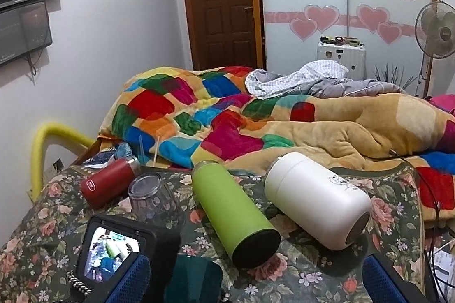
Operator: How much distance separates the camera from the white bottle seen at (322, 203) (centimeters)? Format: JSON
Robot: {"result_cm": 28.7}
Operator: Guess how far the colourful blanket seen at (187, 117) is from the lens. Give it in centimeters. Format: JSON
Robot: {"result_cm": 87.4}
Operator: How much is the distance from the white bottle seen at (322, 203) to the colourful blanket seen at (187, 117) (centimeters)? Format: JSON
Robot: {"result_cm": 71.7}
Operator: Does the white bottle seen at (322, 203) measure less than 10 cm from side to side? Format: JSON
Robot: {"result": true}
